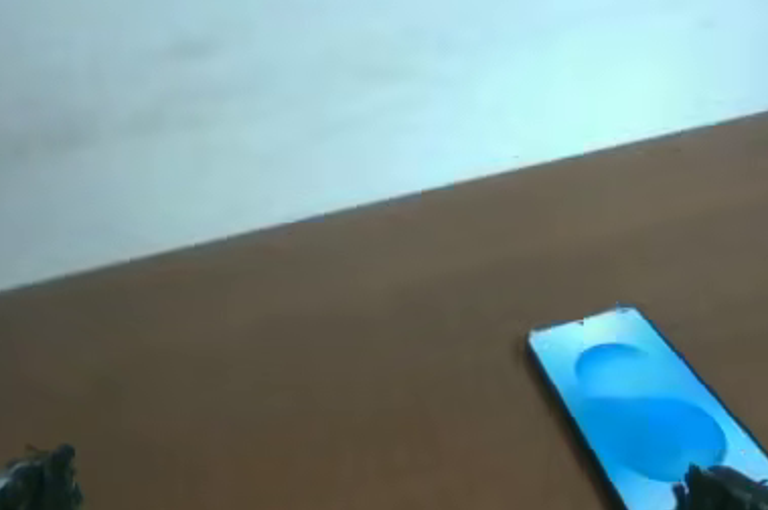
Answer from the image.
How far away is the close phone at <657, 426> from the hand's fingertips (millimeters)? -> 280 millimeters.
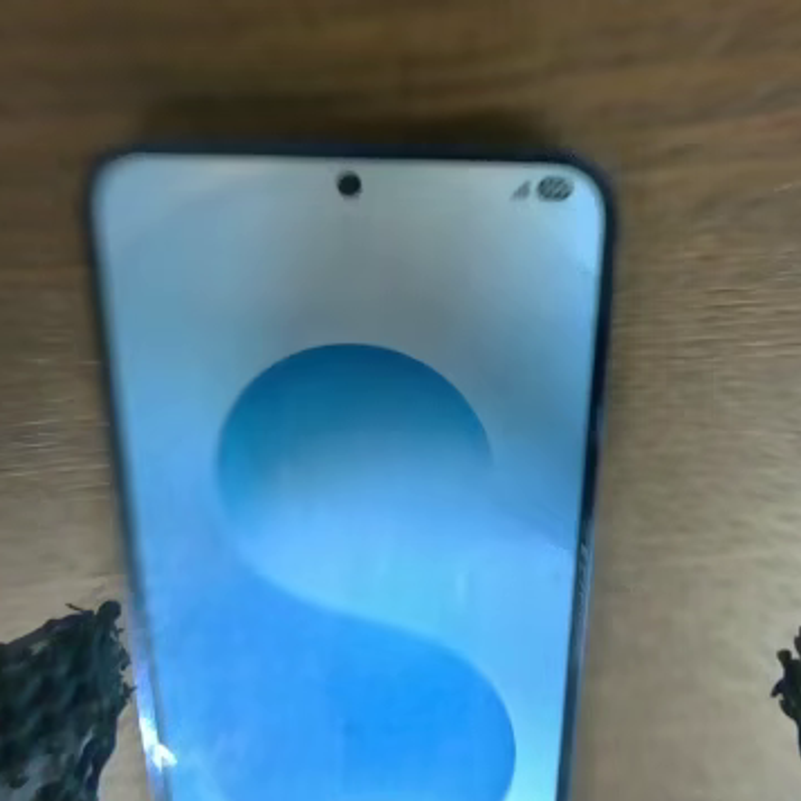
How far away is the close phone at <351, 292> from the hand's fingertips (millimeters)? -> 55 millimeters.
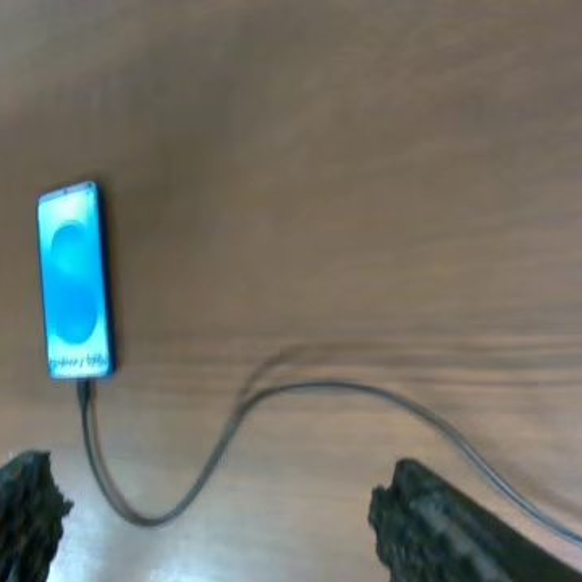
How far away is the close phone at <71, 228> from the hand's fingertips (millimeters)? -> 384 millimeters.
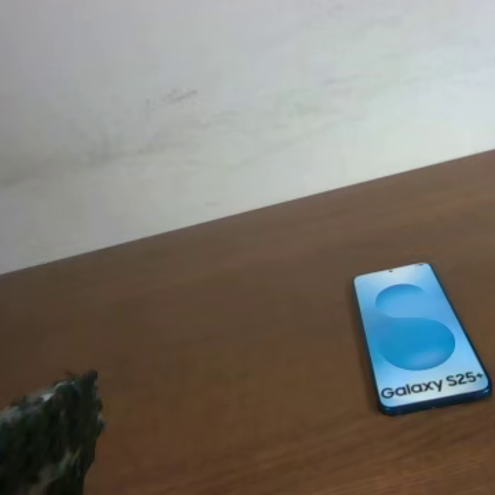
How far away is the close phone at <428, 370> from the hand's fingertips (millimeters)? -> 239 millimeters.
